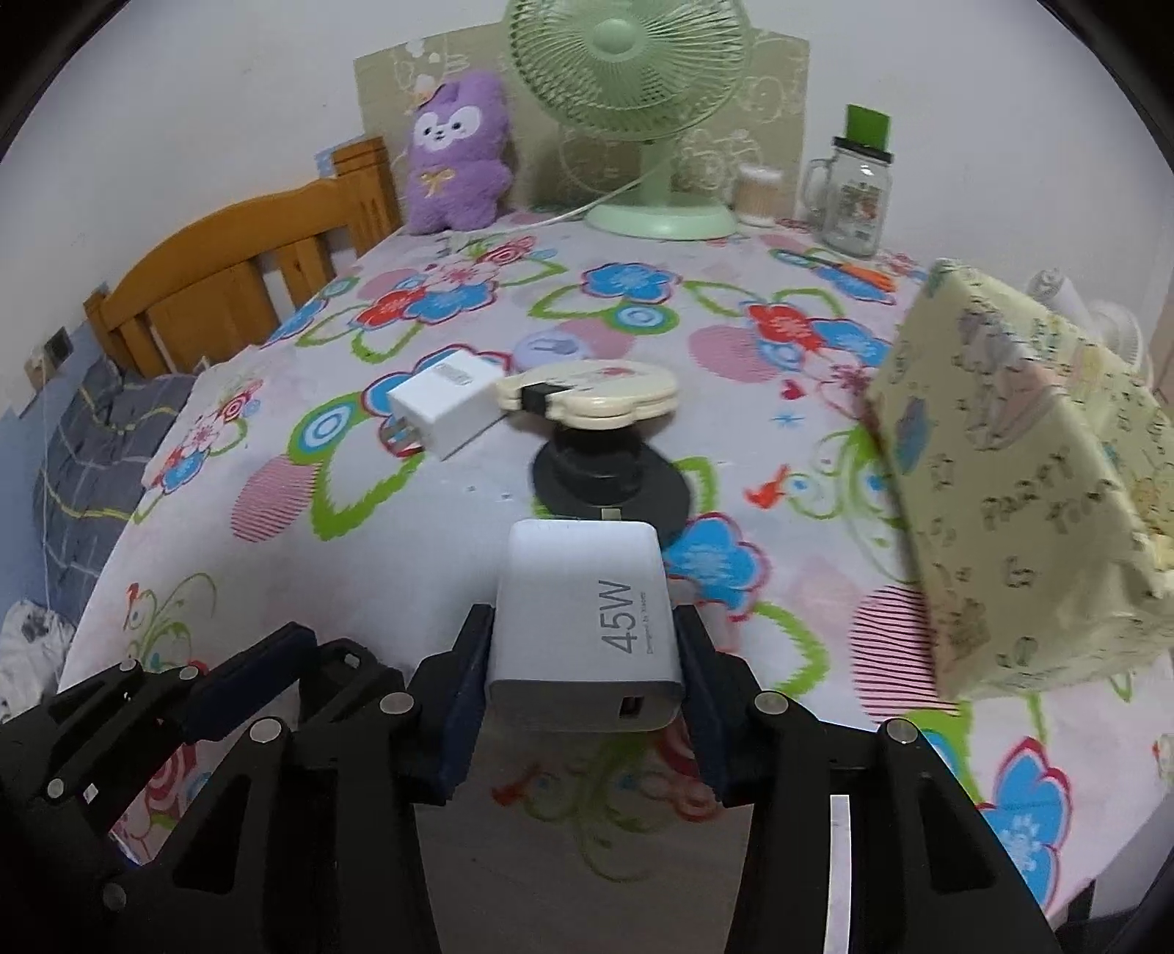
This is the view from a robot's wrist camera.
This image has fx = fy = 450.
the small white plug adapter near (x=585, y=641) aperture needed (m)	0.043
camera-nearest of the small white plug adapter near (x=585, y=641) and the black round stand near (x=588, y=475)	small white plug adapter
